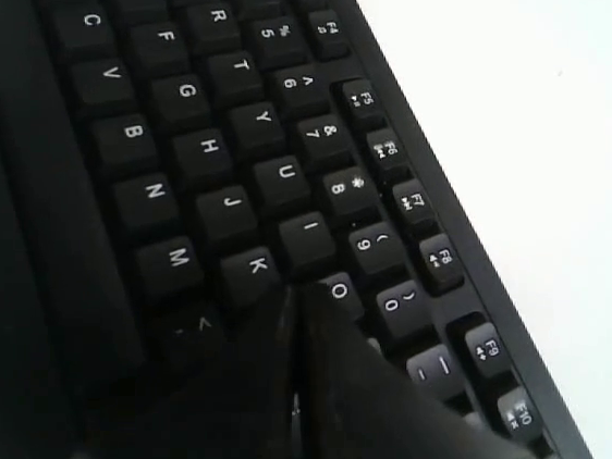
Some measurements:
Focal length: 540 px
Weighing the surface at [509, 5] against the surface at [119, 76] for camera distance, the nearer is the surface at [119, 76].
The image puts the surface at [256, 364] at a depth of 8 centimetres.
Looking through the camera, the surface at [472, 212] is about 21 centimetres away.
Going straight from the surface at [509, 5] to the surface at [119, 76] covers 19 centimetres.
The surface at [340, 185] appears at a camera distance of 16 centimetres.
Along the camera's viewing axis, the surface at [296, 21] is 18 centimetres out.
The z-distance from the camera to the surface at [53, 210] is 14 centimetres.
